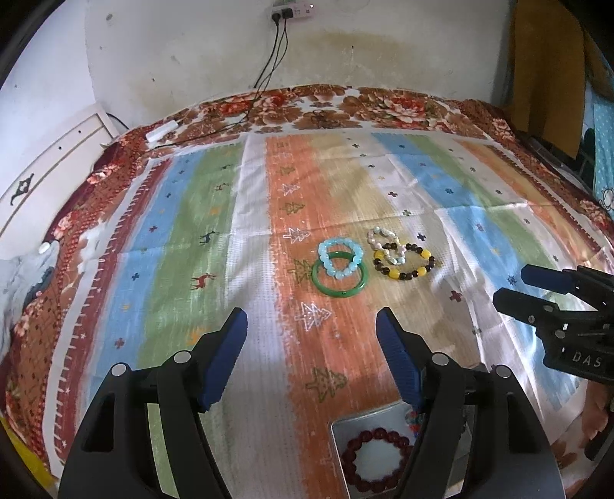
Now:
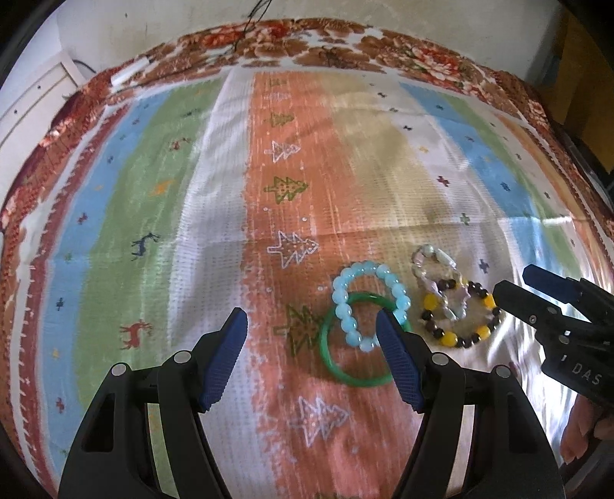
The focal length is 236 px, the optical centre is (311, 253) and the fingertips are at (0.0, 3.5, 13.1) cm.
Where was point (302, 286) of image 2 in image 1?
[302, 251]
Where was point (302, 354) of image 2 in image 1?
[303, 282]
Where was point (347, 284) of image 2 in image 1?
[327, 248]
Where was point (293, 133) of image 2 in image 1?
[295, 178]
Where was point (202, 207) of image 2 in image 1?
[244, 219]
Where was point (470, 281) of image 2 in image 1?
[408, 243]
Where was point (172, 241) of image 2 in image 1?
[228, 234]
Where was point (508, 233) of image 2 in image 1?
[444, 217]
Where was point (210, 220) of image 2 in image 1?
[249, 225]
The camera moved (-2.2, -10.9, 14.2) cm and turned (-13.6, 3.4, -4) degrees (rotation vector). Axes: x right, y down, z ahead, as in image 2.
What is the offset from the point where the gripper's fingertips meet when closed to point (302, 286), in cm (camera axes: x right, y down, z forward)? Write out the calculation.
Same point in image 1: (302, 251)
Lens distortion: small
Without the rotation = (302, 251) rotated by (13.6, -3.4, 4) degrees = (290, 193)
Parallax in y = 193 - 286 = -93 px
Pixels from centre = 193 - 253 = -60 px
Depth = (focal length * move down - pixels from centre * move ahead) / parallax = (236 * (-10.9) - (-60) * 14.2) / (-93) = (-2572.4 - (-852)) / (-93) = -1720.4 / (-93) = 18.5 cm
Right of the camera = (x - centre x) * depth / focal length = (302 - 311) * 18.5 / 236 = -0.7 cm
Down from the camera = (y - centre y) * depth / focal length = (286 - 253) * 18.5 / 236 = 2.6 cm
From the fingertips = (right, down, depth) - fingertips = (-0.7, 2.6, 18.5) - (0.0, 3.5, 13.1) = (-0.7, -0.9, 5.4) cm
Between the fingers? no
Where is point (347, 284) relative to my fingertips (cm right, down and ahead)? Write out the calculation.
Same point in image 1: (327, 248)
Lens distortion: small
Without the rotation = (327, 248) rotated by (13.6, -3.4, 4) degrees = (316, 191)
Parallax in y = 191 - 284 = -93 px
Pixels from centre = 191 - 253 = -62 px
Depth = (focal length * move down - pixels from centre * move ahead) / parallax = (236 * (-10.9) - (-62) * 14.2) / (-93) = (-2572.4 - (-880.4)) / (-93) = -1692 / (-93) = 18.2 cm
Right of the camera = (x - centre x) * depth / focal length = (347 - 311) * 18.2 / 236 = 2.8 cm
Down from the camera = (y - centre y) * depth / focal length = (284 - 253) * 18.2 / 236 = 2.4 cm
From the fingertips = (right, down, depth) - fingertips = (2.8, 2.4, 18.2) - (0.0, 3.5, 13.1) = (2.8, -1.1, 5.1) cm
Between the fingers? no
